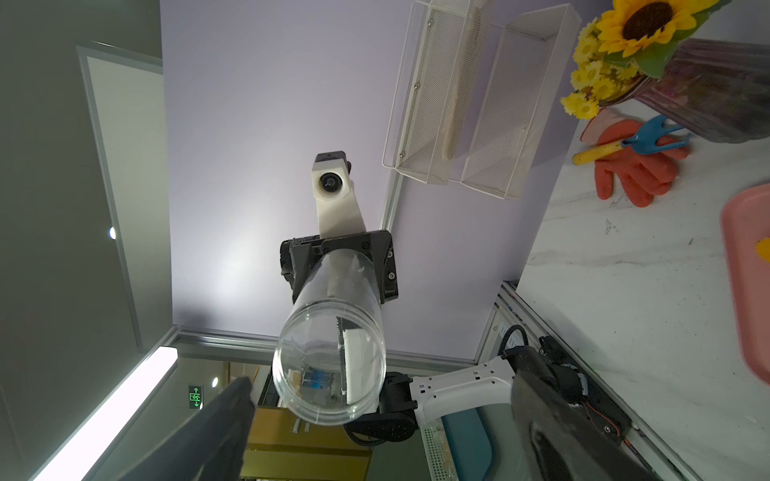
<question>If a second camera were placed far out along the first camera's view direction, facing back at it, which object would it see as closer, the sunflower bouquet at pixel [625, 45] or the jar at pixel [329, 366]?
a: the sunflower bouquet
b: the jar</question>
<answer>a</answer>
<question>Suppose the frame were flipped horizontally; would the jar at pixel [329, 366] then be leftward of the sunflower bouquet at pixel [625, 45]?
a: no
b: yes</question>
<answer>a</answer>
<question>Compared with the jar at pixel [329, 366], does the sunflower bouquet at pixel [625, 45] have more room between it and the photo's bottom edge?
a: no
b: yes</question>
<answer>b</answer>
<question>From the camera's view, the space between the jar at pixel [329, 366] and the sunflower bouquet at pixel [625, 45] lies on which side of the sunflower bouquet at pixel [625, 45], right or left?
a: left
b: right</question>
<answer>a</answer>
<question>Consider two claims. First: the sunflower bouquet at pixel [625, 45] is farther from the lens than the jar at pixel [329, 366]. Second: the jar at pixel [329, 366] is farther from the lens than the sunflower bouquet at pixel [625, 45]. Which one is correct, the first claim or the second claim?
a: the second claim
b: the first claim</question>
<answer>b</answer>
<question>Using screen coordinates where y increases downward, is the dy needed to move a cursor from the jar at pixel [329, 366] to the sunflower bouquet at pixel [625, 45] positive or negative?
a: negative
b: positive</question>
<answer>a</answer>
